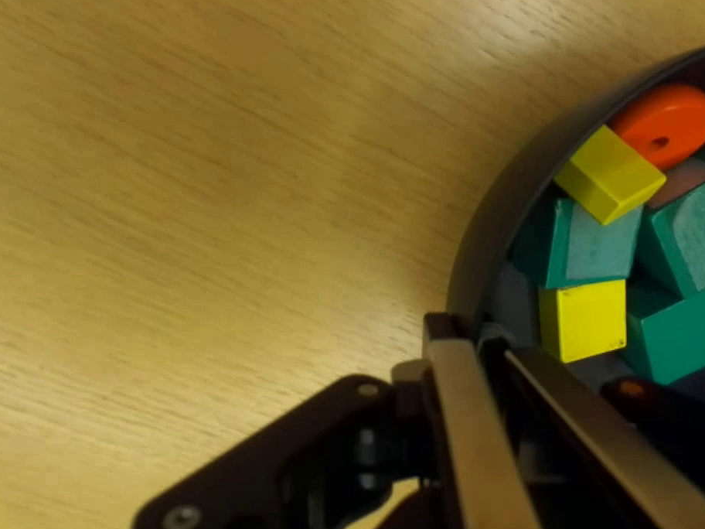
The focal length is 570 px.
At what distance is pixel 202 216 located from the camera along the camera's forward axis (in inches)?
8.13

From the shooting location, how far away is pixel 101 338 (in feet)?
0.726

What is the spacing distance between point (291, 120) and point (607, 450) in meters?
0.146

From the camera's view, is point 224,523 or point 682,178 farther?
point 682,178

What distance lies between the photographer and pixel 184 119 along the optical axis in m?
0.194

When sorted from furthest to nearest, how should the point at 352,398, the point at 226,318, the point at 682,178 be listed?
the point at 226,318
the point at 682,178
the point at 352,398

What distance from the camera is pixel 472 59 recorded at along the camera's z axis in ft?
0.635

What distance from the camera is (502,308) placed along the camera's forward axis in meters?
0.204

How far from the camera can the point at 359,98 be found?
0.641 feet

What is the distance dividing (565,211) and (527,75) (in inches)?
2.07

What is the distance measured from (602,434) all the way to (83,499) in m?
0.234

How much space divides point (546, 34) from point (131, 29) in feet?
0.448

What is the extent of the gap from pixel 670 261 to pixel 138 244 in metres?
0.187

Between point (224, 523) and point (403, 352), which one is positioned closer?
point (224, 523)

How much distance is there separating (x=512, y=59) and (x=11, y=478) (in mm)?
261

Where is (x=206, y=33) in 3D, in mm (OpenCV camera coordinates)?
(-47, -75, 185)

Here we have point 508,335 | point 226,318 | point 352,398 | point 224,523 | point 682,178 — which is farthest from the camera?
point 226,318

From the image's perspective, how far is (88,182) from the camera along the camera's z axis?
0.199 meters

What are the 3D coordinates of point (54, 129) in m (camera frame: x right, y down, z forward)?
(-0.100, -0.045, 0.192)

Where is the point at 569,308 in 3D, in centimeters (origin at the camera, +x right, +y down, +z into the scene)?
(7.5, 1.5, 19.5)

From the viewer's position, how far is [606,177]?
0.162 metres

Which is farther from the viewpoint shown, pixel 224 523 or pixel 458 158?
pixel 458 158

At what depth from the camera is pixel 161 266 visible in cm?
21.2
